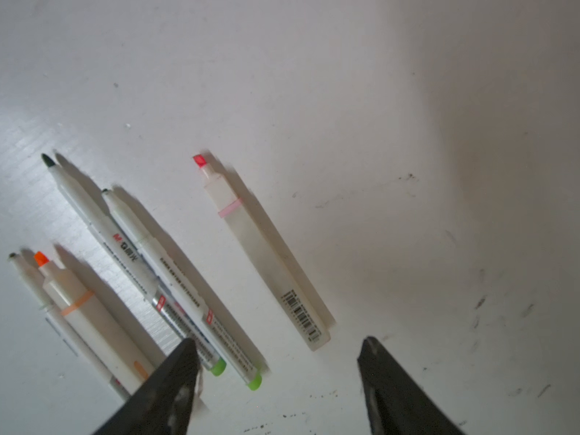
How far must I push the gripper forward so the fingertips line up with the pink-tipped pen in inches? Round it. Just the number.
2
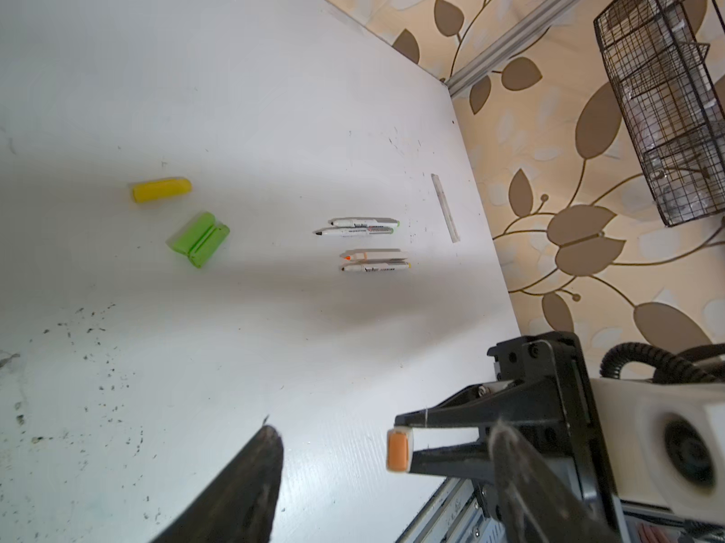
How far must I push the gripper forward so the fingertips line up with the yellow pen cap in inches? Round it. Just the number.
7
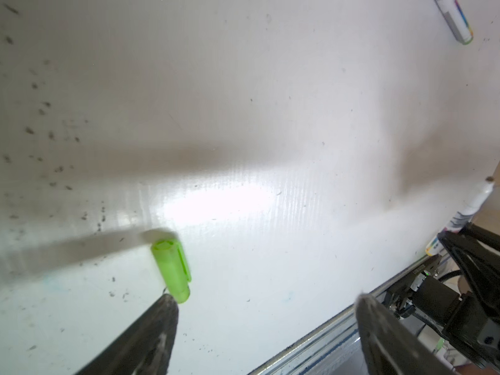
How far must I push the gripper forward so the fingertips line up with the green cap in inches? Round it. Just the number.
1
